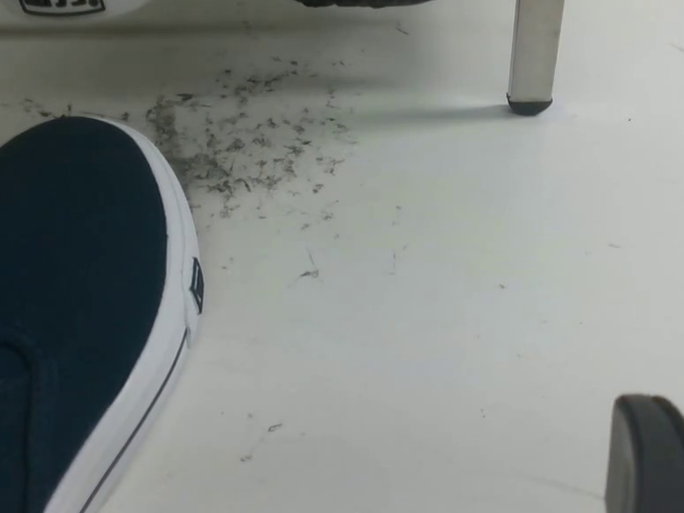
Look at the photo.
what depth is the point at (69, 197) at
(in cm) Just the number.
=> 26.5
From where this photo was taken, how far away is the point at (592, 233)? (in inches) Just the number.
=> 12.7
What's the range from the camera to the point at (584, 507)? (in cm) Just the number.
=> 23.3
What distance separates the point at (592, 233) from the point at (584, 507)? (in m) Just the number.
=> 0.127
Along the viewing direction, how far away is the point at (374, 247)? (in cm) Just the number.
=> 32.3
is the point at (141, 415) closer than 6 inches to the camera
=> No.
